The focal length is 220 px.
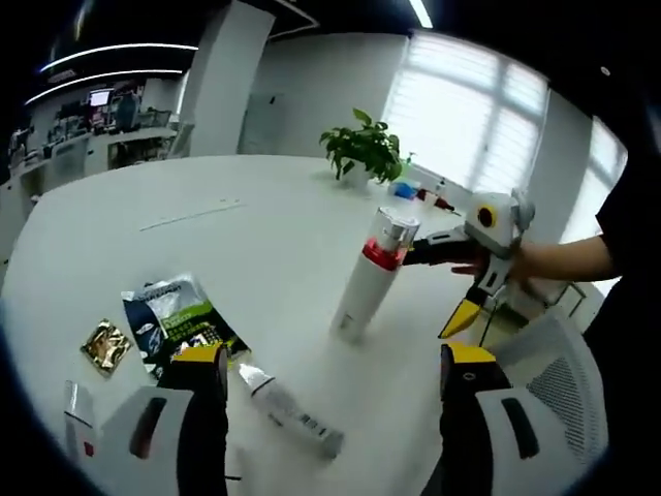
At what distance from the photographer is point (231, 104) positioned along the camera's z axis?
2.186m

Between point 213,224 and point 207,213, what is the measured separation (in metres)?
0.059

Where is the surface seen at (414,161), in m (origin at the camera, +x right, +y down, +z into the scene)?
(0.883, -0.966, 2.197)

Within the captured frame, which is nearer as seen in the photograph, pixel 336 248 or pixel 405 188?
pixel 336 248

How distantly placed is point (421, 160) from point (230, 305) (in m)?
2.427

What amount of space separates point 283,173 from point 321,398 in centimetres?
86.2

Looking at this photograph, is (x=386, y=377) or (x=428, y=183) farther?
(x=428, y=183)

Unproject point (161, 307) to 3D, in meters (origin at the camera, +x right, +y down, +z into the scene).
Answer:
(-0.212, 0.072, 0.198)

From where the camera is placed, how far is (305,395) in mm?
185

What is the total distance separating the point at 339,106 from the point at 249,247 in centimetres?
270.4

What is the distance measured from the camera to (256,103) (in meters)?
2.920

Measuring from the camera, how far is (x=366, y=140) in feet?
2.730

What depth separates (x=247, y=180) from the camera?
0.687 meters

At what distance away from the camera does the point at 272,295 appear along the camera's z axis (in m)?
0.296

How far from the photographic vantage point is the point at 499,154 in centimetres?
167.9

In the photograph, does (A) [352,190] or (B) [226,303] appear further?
(A) [352,190]

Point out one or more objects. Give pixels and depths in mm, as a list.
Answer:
- white table (207, 248): 332 mm
- tube (289, 410): 143 mm
- pump bottle (372, 278): 209 mm

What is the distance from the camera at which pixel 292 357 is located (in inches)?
8.74
